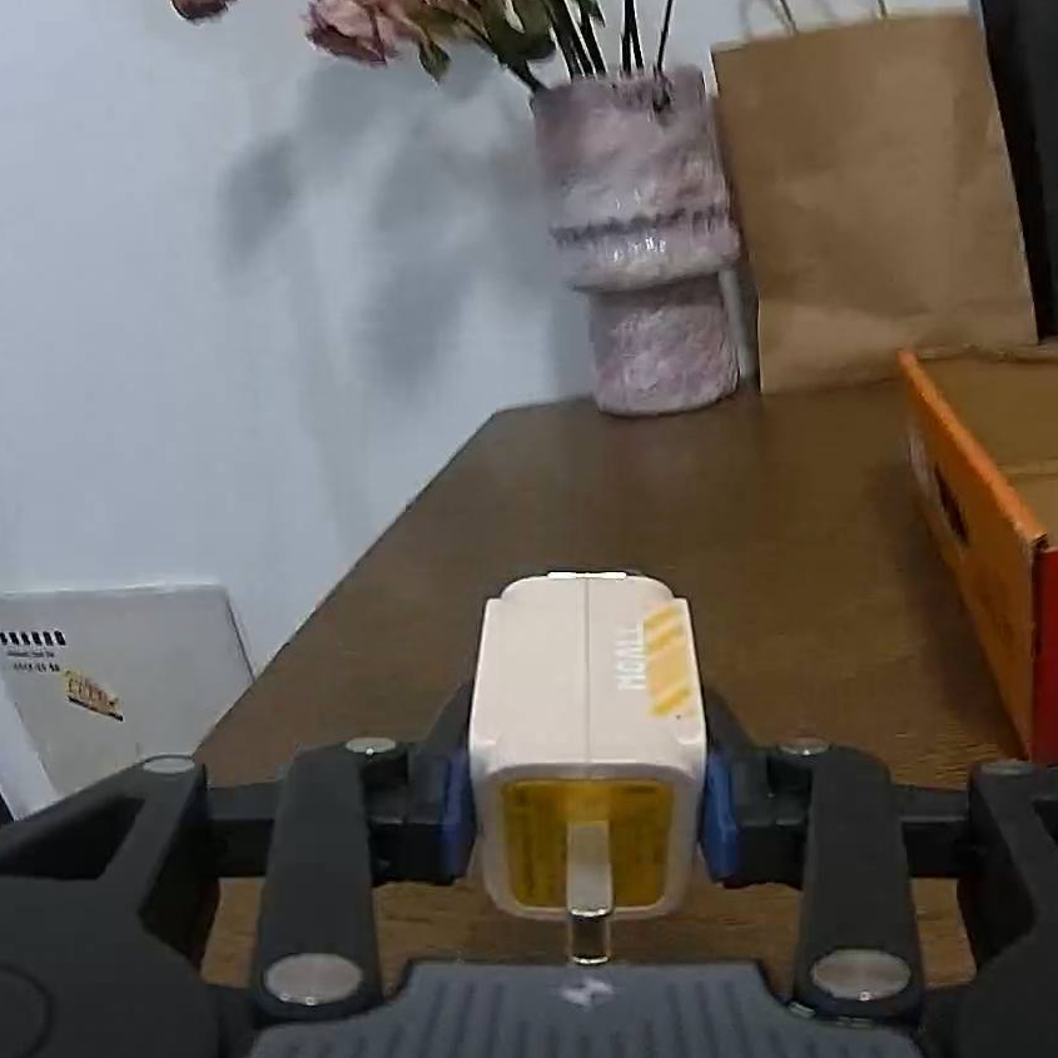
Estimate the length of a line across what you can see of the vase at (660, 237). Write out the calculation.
Physical span ≈ 12.4 cm
Opposite edges: (562, 258), (733, 222)
Apparent span = √((733 − 562)² + (258 − 222)²) = 175 px
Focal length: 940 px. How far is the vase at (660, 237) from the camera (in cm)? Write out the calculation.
Depth = focal length × physical span / apparent span = 940 × 12.4 / 175 = 66.6 cm
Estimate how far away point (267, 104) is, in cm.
75.5
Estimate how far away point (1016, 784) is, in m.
0.09
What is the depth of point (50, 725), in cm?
106.0
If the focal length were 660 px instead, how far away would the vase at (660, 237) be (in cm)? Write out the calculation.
Depth = focal length × physical span / apparent span = 660 × 12.4 / 175 = 46.8 cm
